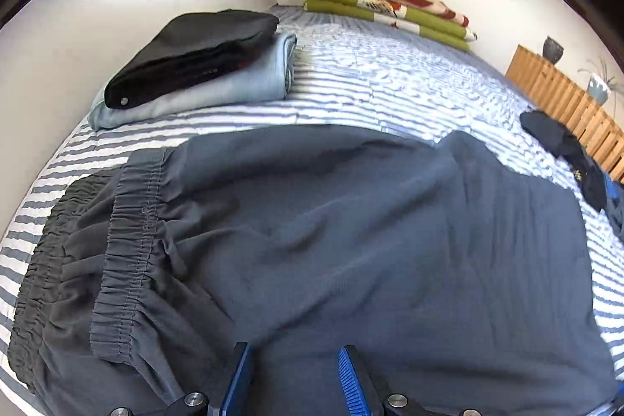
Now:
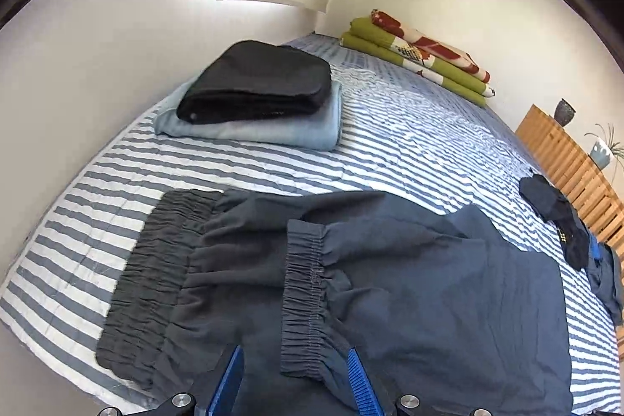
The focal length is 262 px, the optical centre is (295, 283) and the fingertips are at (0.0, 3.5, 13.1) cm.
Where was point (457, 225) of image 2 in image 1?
[445, 151]
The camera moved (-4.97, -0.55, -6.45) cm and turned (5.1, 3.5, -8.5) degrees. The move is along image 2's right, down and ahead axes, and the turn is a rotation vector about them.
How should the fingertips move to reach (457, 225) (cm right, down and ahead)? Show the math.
Same point in image 1: (445, 151)
Lens distortion: too large to triangulate
Depth ≈ 24.9 cm
Right of the camera ≈ 18.3 cm
Down from the camera ≈ -6.6 cm
From the fingertips = (right, down, depth) - fingertips = (18.3, -6.6, 24.9) - (0.0, 3.5, 13.1) = (18.3, -10.1, 11.8) cm
Between the fingers? no
